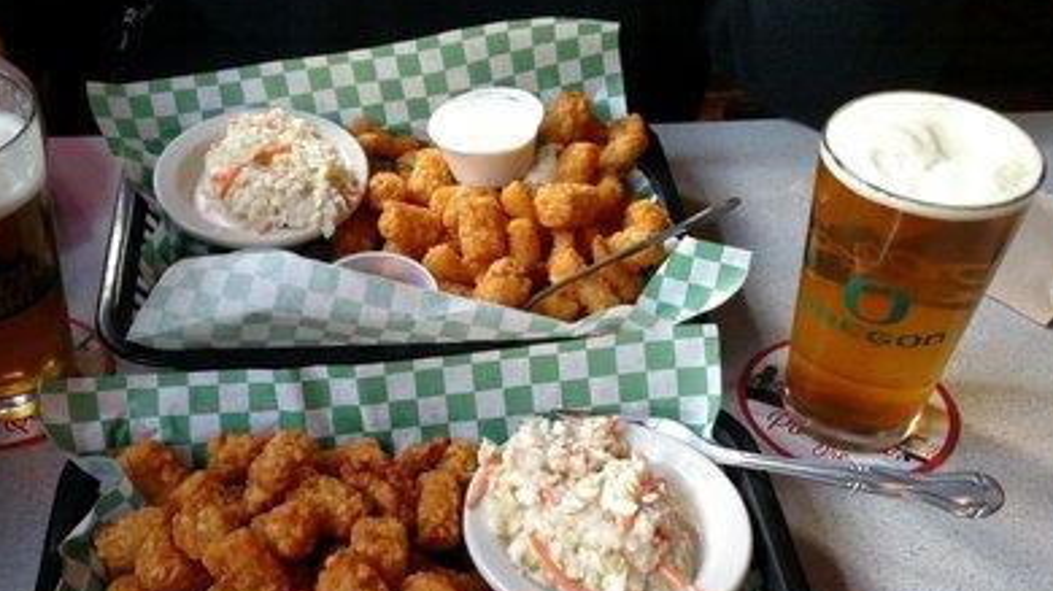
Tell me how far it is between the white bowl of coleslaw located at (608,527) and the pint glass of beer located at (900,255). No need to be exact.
Roughly 16 cm.
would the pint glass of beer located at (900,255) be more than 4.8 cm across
Yes.
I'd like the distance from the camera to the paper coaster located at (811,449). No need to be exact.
Roughly 66 cm.
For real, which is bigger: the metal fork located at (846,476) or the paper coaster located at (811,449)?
The metal fork.
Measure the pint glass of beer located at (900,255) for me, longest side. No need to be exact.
Roughly 15 cm.
